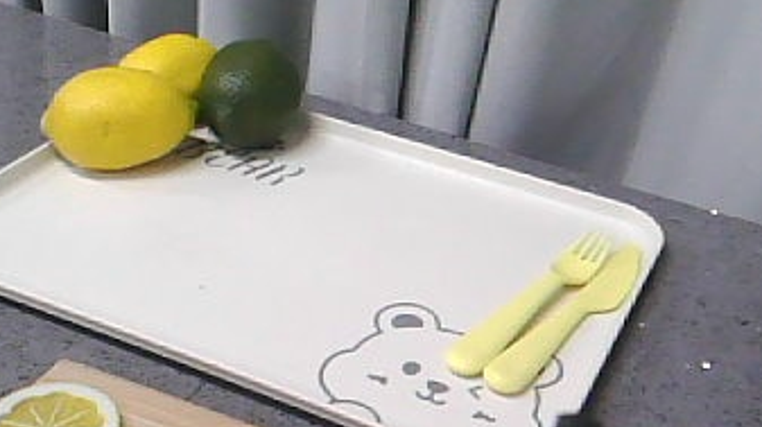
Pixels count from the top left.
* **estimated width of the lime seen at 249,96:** 67 mm.
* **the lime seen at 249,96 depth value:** 701 mm.
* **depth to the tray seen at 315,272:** 625 mm.
